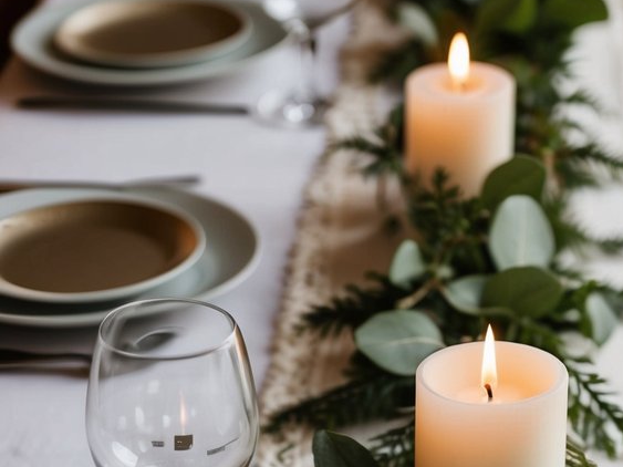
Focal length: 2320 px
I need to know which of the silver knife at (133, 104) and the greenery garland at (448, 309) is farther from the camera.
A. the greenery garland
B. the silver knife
B
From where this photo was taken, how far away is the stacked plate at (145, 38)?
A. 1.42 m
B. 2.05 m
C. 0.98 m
B
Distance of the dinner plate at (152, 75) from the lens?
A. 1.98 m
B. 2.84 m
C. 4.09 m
A
